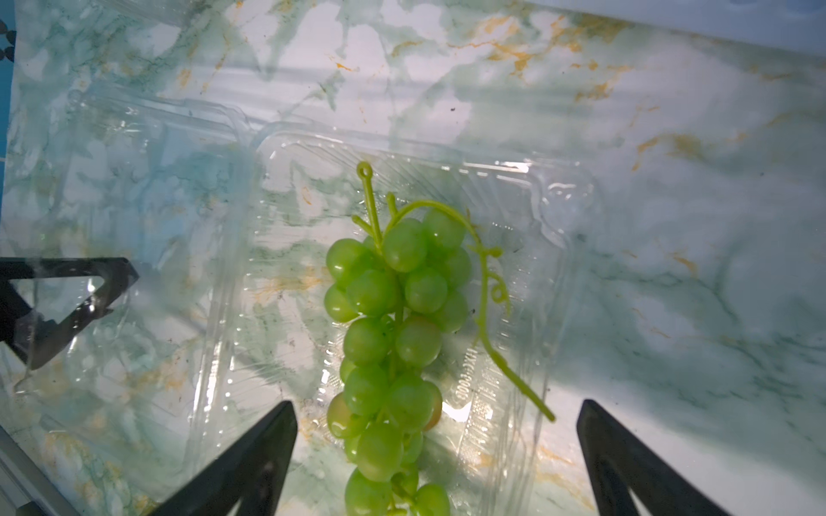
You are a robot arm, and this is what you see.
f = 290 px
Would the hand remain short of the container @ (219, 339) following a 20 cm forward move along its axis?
No
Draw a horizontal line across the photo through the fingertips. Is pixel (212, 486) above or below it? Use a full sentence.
In the photo, pixel (212, 486) is below the fingertips.
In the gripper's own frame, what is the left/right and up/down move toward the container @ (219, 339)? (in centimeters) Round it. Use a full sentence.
To line the gripper up with the container @ (219, 339) in its own frame, it should move 15 cm left and 5 cm down.
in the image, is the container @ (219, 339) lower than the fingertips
No.
